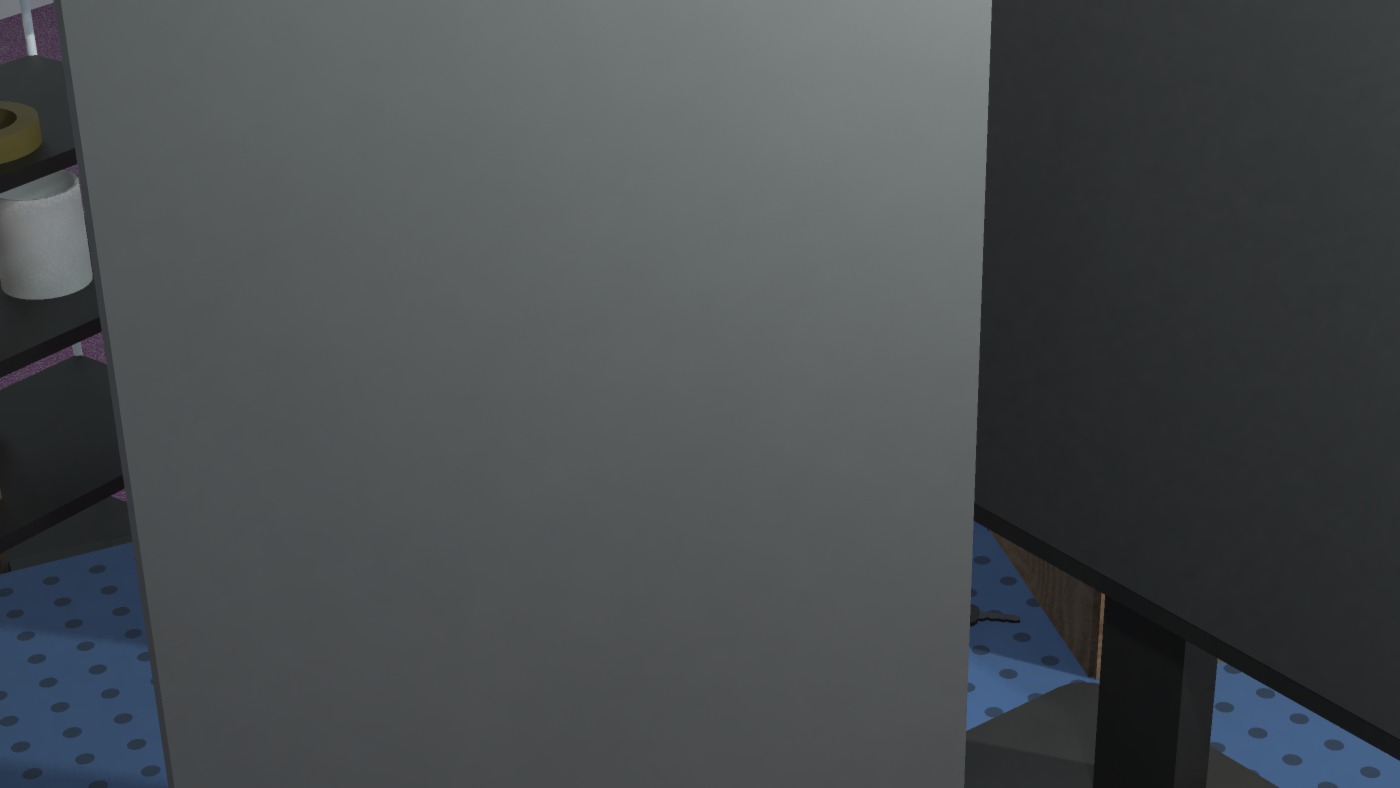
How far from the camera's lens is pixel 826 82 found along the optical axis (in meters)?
0.775

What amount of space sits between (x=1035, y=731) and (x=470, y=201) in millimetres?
616

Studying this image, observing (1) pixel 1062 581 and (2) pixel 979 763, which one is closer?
(2) pixel 979 763

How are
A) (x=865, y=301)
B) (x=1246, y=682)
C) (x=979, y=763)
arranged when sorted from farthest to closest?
(x=1246, y=682) → (x=979, y=763) → (x=865, y=301)

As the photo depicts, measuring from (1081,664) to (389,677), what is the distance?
59.4 cm

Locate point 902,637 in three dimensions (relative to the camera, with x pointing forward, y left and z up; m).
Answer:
(0.868, -0.074, -0.090)

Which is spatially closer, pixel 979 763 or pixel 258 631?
pixel 258 631

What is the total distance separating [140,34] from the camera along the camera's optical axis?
0.780 meters

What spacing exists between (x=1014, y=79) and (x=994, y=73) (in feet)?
0.046

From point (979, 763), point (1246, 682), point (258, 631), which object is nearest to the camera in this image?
point (258, 631)

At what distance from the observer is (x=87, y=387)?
8.083 feet

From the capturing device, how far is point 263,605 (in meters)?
0.876

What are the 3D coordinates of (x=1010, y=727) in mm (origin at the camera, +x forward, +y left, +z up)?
(1302, -171, -184)

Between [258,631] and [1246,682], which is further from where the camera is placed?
[1246,682]

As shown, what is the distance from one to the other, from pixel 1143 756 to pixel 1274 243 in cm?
31.3

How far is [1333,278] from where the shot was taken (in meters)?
1.002

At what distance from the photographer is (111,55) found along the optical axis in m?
0.783

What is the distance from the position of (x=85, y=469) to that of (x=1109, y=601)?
4.484ft

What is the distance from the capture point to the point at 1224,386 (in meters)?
1.073

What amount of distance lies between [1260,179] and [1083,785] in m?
0.382

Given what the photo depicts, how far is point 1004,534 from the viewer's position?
1.235 m

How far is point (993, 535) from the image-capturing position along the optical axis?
1512 mm

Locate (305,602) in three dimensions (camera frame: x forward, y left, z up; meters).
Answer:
(0.874, 0.146, -0.077)
